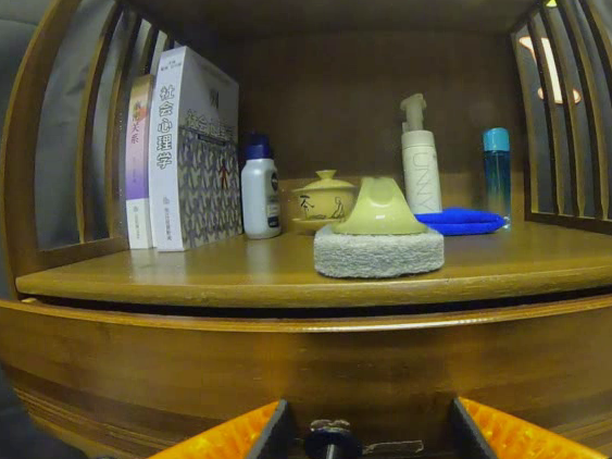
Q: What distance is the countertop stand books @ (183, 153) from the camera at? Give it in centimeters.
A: I'd estimate 34.0 centimeters.
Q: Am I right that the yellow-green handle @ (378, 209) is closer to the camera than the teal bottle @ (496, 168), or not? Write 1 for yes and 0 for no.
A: 1
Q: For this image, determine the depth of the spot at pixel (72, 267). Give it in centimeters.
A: Looks like 27.8 centimeters.
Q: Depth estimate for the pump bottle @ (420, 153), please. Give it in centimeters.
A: The camera is 40.9 centimeters from the pump bottle @ (420, 153).
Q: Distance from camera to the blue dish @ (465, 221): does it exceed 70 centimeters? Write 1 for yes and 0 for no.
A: 0
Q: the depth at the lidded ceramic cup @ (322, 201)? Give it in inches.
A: The camera is 15.5 inches from the lidded ceramic cup @ (322, 201).
